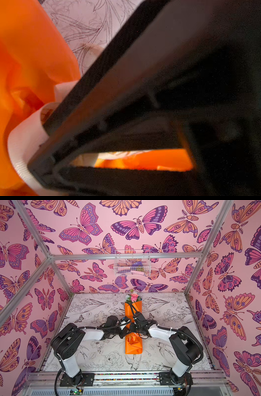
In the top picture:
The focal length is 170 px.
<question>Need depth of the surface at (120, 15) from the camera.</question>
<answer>24.8 centimeters</answer>
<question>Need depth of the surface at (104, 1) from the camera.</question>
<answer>24.1 centimeters</answer>
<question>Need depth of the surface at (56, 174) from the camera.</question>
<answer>6.1 centimeters</answer>
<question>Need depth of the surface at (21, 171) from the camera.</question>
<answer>6.7 centimeters</answer>
